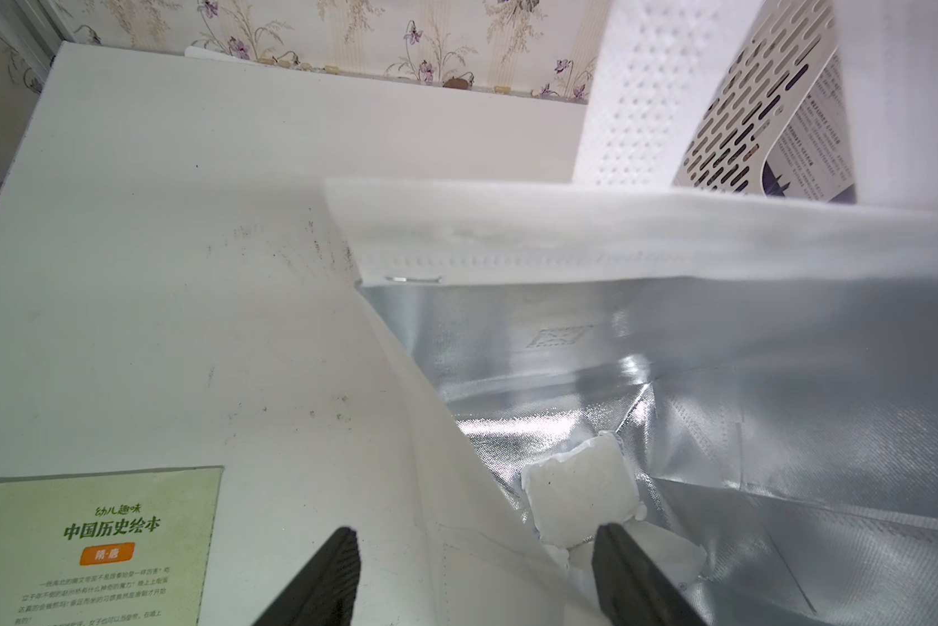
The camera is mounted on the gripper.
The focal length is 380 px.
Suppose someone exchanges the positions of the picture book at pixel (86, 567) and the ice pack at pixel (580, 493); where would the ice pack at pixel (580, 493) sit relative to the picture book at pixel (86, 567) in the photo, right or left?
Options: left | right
left
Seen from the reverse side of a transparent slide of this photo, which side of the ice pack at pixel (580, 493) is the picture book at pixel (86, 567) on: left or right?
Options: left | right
right
